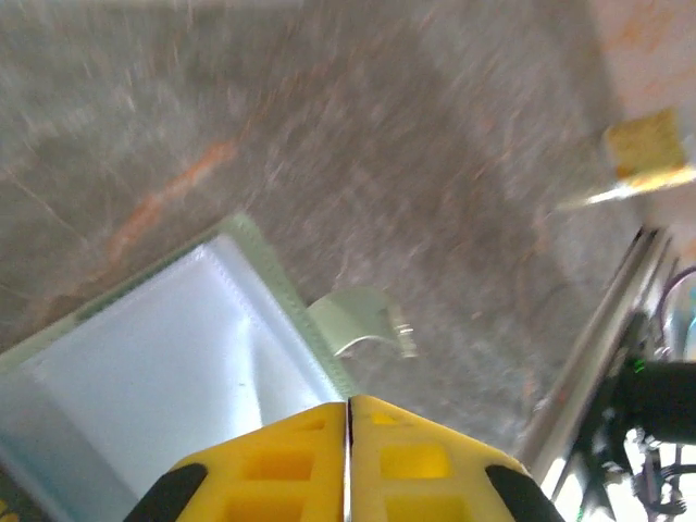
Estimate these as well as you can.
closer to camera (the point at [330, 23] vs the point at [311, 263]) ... point at [311, 263]
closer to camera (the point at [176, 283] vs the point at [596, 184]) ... point at [176, 283]
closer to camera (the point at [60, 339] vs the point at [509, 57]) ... point at [60, 339]
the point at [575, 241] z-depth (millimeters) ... 334
